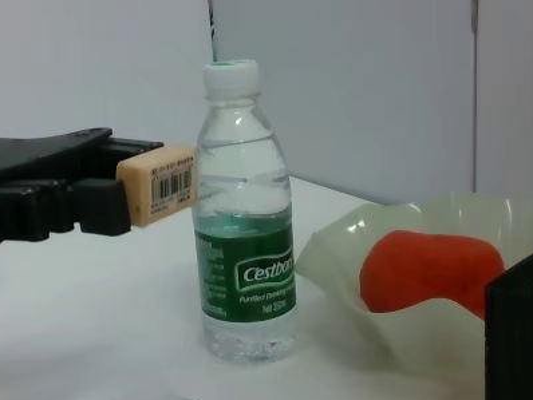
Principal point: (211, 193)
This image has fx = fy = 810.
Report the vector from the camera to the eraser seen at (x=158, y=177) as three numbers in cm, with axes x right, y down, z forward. [-2.2, -0.6, 33.2]
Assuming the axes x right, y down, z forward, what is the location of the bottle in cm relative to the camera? [1.8, 1.0, 45.8]
